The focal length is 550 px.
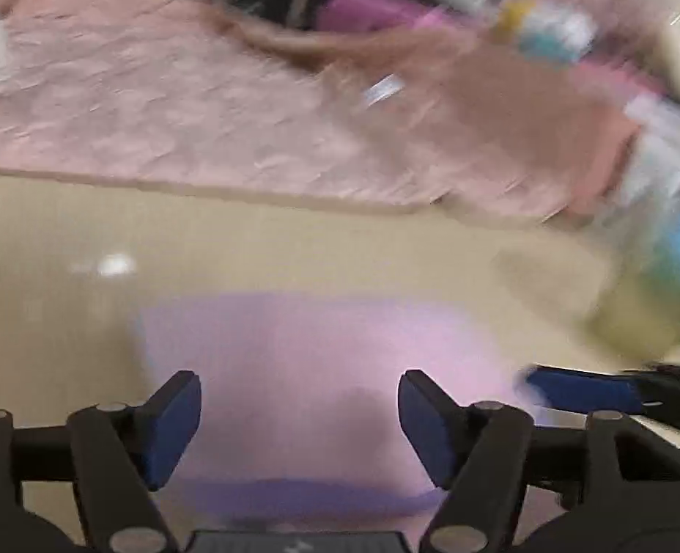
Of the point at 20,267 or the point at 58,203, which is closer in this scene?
the point at 20,267

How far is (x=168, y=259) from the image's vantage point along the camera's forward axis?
0.27m

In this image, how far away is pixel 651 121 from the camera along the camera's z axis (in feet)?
1.57

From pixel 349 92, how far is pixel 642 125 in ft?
1.06

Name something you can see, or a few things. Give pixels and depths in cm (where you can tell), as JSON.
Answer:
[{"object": "pink quilted blanket", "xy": [170, 116], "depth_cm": 41.9}, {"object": "small pink garment", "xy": [316, 373]}]

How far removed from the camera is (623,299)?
32.9cm

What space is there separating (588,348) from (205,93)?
409 millimetres

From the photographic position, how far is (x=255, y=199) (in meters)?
0.36

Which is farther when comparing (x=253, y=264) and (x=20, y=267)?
(x=253, y=264)

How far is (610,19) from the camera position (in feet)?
1.98

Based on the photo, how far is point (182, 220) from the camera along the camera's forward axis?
309 mm

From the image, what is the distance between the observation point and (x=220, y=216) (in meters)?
0.33

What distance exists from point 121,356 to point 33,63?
395 millimetres

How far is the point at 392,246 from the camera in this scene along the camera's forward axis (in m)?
0.37

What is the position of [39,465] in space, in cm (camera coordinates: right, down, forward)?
(-5.2, 3.4, 8.1)

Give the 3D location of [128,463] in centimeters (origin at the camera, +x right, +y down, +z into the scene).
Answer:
(-3.3, 3.0, 7.8)

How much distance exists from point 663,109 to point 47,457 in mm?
607

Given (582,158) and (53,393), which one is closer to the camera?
(53,393)
